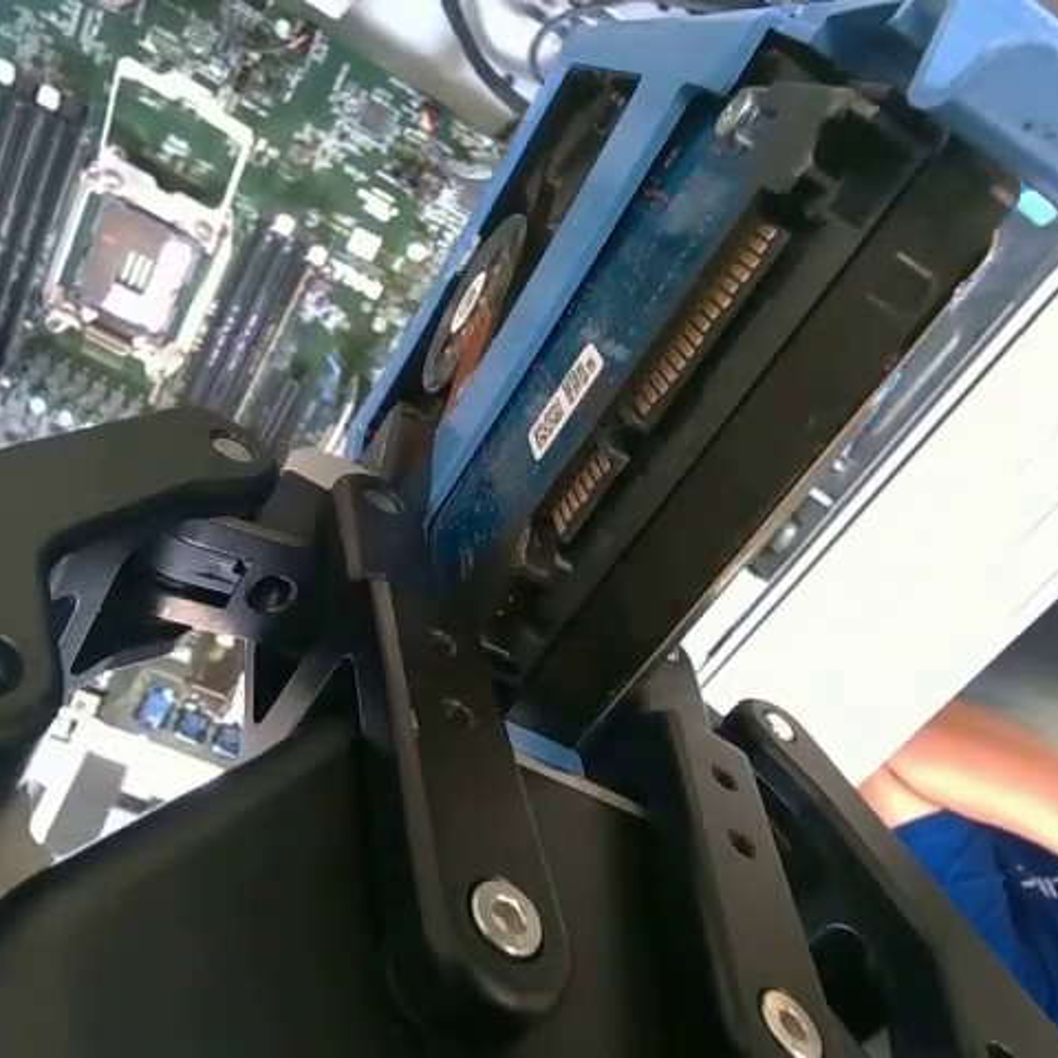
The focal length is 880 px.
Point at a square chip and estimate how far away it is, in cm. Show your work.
Pixel: (135, 270)
Edges: (82, 251), (182, 294)
Apparent span = √((182 − 82)² + (294 − 251)²) = 109 px
True span ≈ 5.3 cm
Depth = focal length × true span / apparent span = 880 × 5.3 / 109 = 42.8 cm
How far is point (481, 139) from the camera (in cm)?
42.6
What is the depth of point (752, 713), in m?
0.12
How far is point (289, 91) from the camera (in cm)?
41.2
